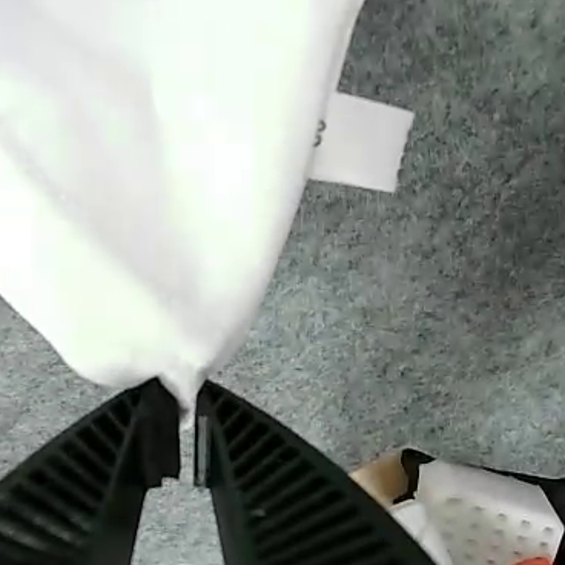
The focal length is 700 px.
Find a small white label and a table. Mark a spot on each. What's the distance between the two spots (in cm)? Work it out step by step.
Small white label: at (360, 138), depth ≈ 17.4 cm
Table: at (536, 263), depth ≈ 20.4 cm
Difference in the image plane ≈ 6.5 cm
Depth difference = 20.4 - 17.4 = 3.0 cm
Distance = sqrt(difference in the image plane^2 + depth difference^2) = sqrt(6.5^2 + 3.0^2) = 7.2 cm
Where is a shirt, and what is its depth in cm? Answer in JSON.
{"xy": [92, 125], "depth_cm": 15.3}
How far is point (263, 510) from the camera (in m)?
0.095
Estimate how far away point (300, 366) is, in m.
0.219
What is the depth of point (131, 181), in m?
0.154
